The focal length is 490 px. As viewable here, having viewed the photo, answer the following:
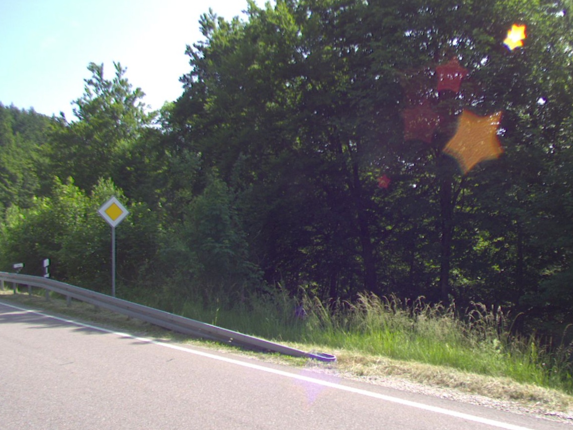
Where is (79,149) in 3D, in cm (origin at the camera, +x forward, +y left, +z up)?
(5875, 2305, 707)

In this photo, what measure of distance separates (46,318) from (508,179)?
42.9ft

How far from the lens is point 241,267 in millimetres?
14768

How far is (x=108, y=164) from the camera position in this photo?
2282 inches

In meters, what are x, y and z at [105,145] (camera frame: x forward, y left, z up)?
(56.13, 19.39, 7.17)

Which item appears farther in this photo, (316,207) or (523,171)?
(316,207)

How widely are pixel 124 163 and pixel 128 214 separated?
1596 inches

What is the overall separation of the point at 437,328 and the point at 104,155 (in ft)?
156

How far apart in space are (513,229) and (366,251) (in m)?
15.9

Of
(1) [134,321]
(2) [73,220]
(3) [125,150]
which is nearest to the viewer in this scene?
(1) [134,321]

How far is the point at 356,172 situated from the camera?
24.2 metres

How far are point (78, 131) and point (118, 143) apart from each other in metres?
3.90

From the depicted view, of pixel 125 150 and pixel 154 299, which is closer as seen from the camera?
pixel 154 299

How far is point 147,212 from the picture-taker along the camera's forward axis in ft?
65.4

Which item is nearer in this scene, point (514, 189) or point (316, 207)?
point (514, 189)

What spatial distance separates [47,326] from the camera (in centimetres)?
1069

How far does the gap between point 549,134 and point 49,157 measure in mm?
60471

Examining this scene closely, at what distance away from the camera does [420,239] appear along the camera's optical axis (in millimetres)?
22413

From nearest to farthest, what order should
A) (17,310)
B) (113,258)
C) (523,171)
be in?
1. (17,310)
2. (523,171)
3. (113,258)

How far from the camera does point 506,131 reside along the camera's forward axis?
56.8 feet

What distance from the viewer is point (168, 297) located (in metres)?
14.2

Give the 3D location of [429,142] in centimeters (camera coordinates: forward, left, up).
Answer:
(1600, -473, 231)

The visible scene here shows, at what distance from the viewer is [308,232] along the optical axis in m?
26.0
